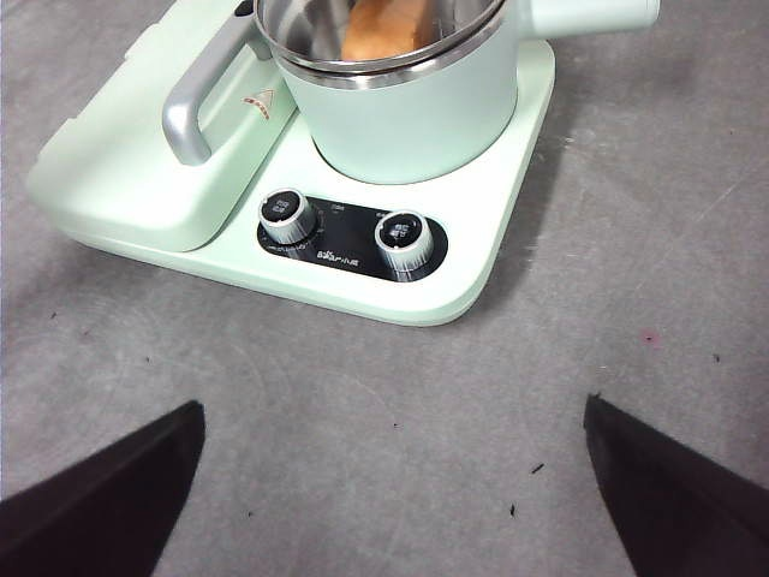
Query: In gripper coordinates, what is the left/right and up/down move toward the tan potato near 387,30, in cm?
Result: left by 0.4 / up by 9.7
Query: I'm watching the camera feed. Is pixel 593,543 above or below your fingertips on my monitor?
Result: below
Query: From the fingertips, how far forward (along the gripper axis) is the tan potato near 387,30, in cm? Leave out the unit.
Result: 25.2
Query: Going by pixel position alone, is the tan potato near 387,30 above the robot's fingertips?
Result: yes
